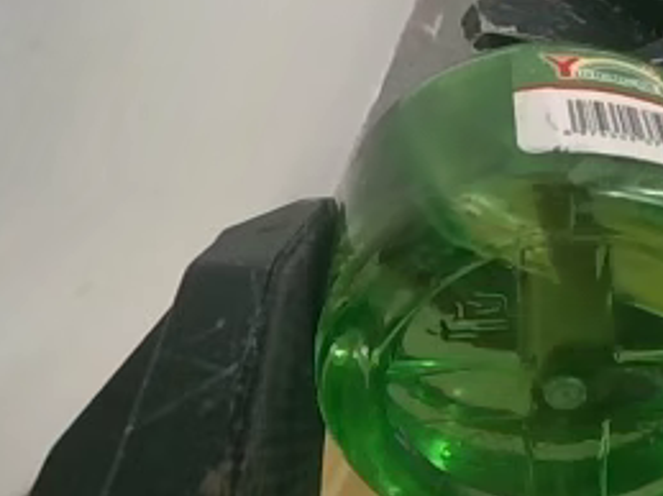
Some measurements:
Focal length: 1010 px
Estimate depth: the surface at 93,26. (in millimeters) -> 270 mm.
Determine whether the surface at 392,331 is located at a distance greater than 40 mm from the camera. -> Yes.
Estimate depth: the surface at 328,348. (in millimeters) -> 88 mm.
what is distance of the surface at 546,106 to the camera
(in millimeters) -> 85 mm.
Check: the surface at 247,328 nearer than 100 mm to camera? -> Yes.
